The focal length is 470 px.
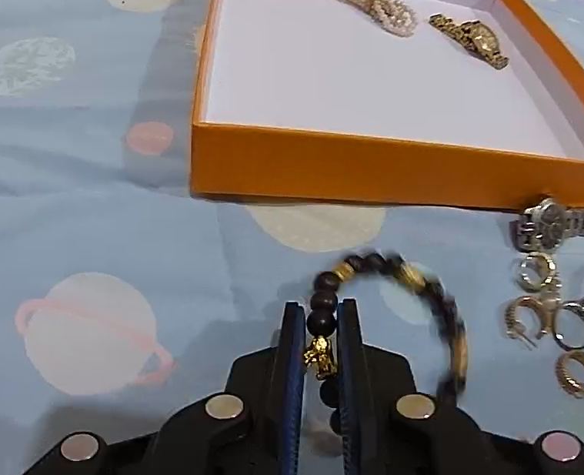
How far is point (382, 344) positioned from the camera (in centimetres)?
14.4

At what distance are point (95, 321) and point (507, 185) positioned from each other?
155mm

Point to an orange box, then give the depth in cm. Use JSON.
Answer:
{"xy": [397, 170], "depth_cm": 16.1}

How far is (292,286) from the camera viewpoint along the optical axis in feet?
0.500

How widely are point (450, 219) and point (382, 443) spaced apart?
123 millimetres

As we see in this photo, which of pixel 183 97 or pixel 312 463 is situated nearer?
pixel 312 463

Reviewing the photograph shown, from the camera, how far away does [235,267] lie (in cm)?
15.3

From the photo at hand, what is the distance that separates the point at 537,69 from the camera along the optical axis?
0.260m

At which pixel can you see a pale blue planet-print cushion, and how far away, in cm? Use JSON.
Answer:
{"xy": [12, 170], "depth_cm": 16.0}

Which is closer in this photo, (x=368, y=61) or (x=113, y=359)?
(x=113, y=359)

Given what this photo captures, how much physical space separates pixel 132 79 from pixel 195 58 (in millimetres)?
34

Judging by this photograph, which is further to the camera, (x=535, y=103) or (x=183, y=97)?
(x=535, y=103)

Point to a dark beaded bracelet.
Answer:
(397, 270)

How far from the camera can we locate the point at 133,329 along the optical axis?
135 mm

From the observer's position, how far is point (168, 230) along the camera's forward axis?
157 mm

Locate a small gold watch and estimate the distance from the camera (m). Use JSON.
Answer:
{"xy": [474, 39], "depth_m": 0.256}

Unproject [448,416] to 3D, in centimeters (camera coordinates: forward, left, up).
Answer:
(7.1, -2.5, -3.0)

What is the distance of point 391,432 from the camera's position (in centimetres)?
7.4

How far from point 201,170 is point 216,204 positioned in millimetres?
16

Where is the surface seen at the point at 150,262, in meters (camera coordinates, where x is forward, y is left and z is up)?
(0.149, 0.046, -0.008)

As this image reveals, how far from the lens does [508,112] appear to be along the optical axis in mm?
231
